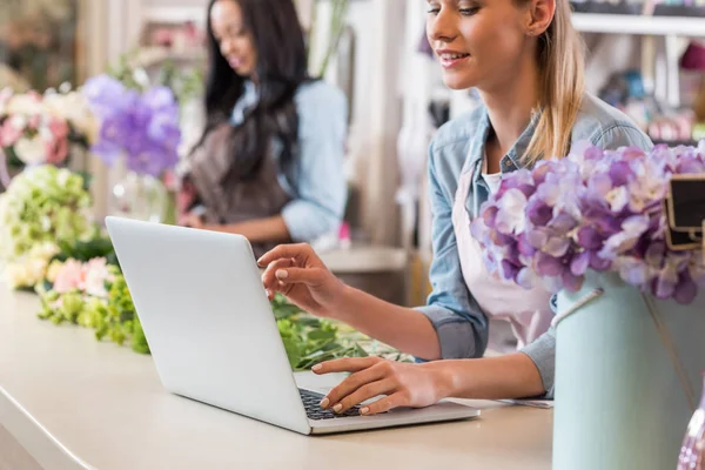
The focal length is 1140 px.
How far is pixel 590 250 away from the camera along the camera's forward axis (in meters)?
0.93

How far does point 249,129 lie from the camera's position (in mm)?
3287

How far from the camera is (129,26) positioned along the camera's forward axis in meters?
4.68

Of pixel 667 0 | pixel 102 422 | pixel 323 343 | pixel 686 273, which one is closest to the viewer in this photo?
pixel 686 273

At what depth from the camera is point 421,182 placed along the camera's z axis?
4172mm

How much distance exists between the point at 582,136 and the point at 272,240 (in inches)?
74.1

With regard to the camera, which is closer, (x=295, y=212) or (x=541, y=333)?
(x=541, y=333)

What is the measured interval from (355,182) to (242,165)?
4.79 feet

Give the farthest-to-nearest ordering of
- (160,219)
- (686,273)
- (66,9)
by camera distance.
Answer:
(66,9), (160,219), (686,273)

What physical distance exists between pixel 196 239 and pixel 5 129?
174cm

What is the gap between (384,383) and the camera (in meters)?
1.29

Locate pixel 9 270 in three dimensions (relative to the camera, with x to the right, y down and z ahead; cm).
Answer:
(-74, 8, 247)

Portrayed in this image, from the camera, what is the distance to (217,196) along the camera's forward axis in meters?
3.40

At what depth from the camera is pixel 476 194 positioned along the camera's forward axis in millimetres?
1702

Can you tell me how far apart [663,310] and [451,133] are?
87 cm

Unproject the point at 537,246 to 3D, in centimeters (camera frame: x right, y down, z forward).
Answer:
(15, 1, 95)

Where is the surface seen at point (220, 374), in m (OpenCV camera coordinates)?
(-0.15, 0.16, 1.31)

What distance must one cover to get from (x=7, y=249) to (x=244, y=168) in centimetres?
88

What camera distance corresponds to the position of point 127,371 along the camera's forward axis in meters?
1.61

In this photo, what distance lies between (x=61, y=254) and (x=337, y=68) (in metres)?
2.57

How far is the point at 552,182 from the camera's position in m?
0.94

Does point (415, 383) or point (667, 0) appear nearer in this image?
point (415, 383)

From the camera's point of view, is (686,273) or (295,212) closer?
(686,273)
